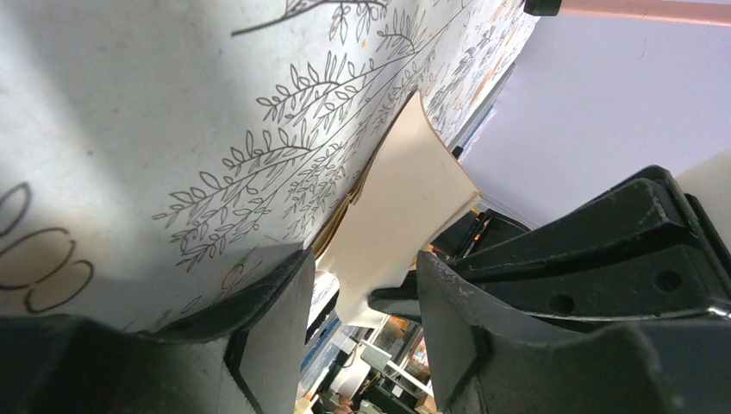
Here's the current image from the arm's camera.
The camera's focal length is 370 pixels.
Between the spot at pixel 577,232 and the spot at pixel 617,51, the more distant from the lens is the spot at pixel 617,51.
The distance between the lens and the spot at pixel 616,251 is 13.6 centimetres.
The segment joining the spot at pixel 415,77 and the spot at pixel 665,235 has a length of 10.8 centimetres.
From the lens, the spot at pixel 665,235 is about 12.9 centimetres away.
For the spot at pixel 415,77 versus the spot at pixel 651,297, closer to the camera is the spot at pixel 651,297.
